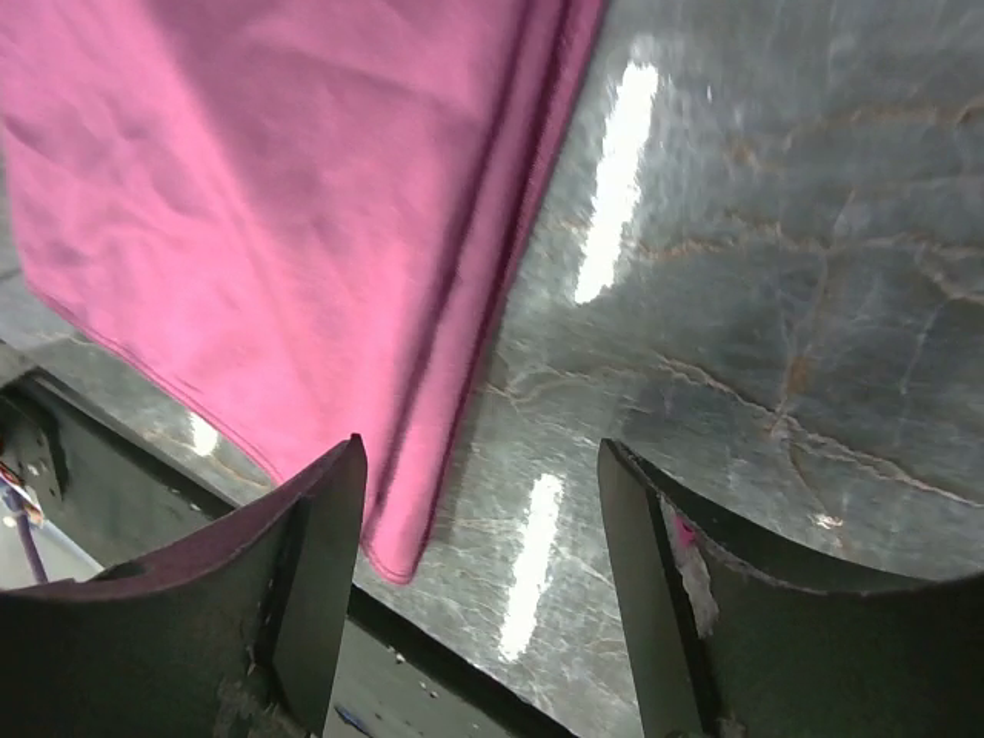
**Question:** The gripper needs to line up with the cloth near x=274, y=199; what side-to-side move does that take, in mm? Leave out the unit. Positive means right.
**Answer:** -67

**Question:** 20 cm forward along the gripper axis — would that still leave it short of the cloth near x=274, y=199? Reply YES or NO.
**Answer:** NO

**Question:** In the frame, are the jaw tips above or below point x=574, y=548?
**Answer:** above

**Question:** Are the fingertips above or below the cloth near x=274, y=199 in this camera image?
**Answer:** below

